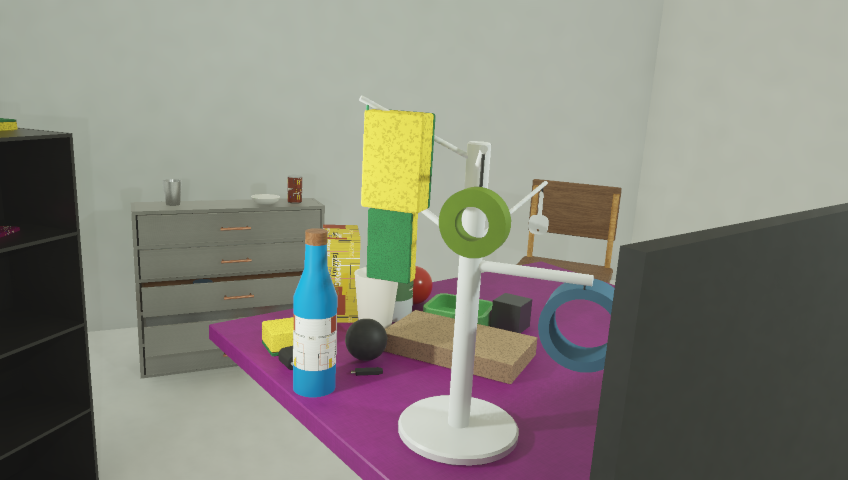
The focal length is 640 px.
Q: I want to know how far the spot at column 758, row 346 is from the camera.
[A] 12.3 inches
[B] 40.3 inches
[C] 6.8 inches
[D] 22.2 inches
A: D
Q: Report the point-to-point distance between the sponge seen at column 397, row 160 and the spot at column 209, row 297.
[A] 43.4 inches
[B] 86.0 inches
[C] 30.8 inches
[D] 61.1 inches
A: B
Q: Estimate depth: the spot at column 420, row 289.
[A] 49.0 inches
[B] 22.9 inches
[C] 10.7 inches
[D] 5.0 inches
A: A
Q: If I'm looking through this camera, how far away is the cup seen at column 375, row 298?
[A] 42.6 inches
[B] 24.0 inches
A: A
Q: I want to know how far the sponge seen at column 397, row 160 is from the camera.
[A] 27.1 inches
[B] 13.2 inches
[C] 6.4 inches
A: A
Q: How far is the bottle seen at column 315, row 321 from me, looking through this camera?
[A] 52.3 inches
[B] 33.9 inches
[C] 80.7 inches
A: B
